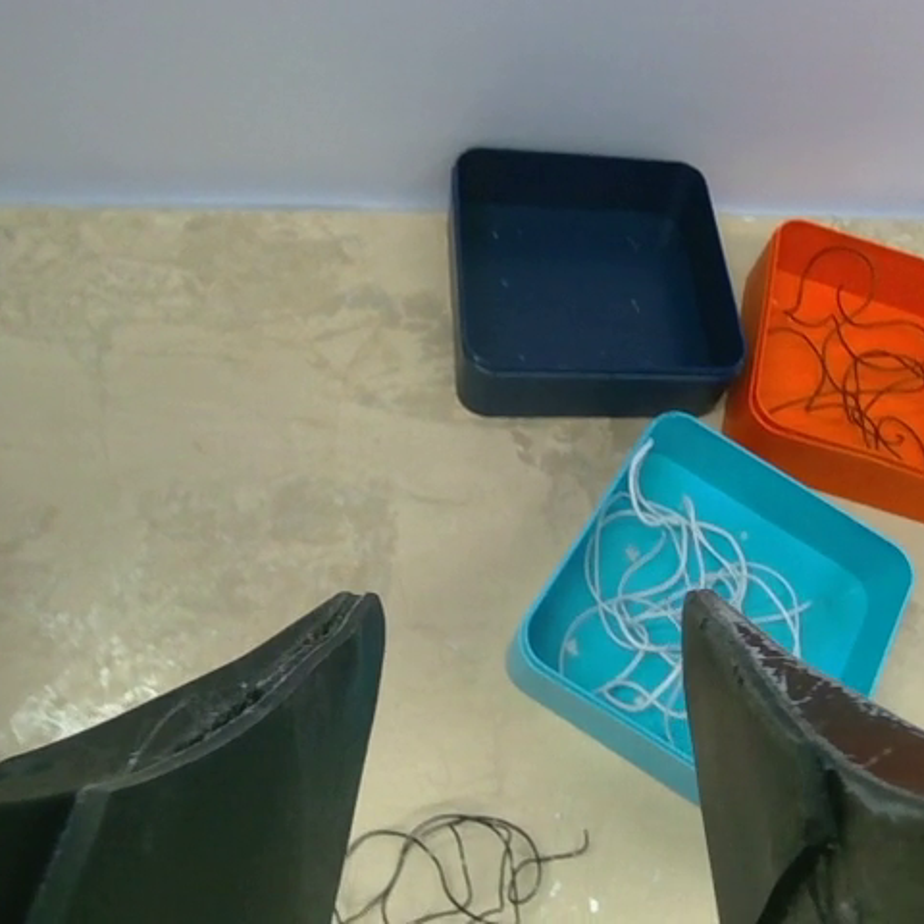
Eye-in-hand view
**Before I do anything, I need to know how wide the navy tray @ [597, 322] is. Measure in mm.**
195 millimetres

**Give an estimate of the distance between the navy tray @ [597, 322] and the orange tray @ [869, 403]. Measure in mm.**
210 millimetres

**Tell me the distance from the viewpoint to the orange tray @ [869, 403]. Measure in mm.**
612 millimetres

